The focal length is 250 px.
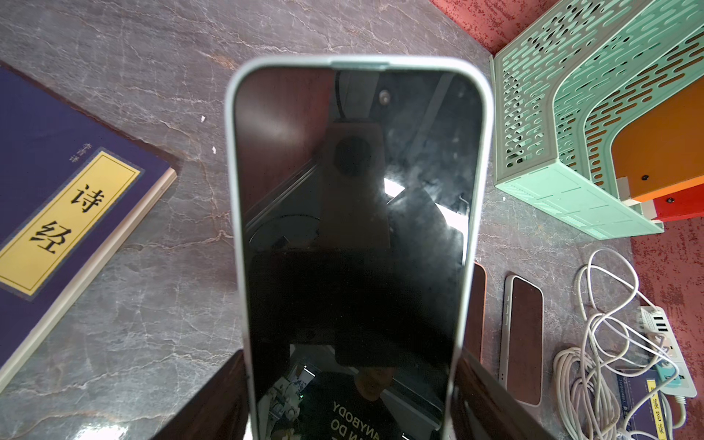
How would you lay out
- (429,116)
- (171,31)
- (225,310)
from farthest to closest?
1. (171,31)
2. (225,310)
3. (429,116)

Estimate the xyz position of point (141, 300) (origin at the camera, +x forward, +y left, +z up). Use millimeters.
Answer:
(183, 155, -58)

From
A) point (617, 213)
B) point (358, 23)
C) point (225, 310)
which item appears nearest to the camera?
point (225, 310)

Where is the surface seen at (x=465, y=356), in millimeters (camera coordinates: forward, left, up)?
(84, -40, -44)

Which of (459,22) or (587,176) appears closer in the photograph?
(587,176)

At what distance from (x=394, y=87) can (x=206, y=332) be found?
21.6 cm

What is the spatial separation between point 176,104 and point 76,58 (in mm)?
72

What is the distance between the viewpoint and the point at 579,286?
0.439 meters

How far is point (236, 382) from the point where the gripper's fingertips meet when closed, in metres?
0.040

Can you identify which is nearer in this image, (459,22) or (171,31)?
(171,31)

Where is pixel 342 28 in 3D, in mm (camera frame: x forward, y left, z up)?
(331, 9, 238)

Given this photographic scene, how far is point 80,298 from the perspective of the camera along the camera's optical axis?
0.170 meters

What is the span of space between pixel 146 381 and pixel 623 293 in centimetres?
79.8

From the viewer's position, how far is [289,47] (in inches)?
11.36

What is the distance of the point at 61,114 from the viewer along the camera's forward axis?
179 mm

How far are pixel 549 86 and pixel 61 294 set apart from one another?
1.850ft

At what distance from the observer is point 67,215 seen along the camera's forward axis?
0.544 feet

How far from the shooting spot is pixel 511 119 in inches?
15.93

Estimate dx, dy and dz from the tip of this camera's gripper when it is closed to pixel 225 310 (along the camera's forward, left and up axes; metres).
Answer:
(0.109, 0.102, -0.021)

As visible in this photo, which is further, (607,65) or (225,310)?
(607,65)

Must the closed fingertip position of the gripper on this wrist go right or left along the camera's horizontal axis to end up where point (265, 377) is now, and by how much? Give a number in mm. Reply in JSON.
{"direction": "left", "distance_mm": 29}

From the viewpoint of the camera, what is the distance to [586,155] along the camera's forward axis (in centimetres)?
36.5

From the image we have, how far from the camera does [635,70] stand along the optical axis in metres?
0.341

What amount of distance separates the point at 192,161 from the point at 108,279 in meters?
0.104

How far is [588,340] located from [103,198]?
663 mm

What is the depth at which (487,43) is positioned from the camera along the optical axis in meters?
0.505

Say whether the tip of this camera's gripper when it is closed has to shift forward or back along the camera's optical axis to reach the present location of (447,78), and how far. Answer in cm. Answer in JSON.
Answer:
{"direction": "back", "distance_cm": 3.3}
